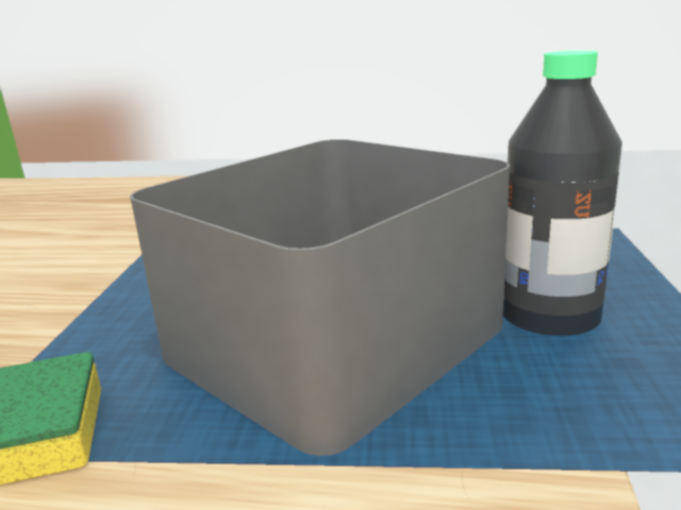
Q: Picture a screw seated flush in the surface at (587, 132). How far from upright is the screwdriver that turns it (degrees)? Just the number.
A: 59
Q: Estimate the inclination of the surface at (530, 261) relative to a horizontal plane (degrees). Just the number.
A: 90
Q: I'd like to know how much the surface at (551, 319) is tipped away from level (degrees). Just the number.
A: 89
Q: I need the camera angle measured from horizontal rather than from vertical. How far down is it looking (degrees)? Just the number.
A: 22
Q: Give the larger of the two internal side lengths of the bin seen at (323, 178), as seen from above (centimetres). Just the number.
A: 17.9
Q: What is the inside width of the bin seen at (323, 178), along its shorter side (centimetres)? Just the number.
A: 15.9
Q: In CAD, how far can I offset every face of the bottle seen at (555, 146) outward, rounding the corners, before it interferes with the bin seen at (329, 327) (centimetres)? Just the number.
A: 0.4
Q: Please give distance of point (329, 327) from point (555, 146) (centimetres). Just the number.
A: 17.8
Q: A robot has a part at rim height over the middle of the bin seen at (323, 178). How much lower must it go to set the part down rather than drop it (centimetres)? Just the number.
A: 11.0
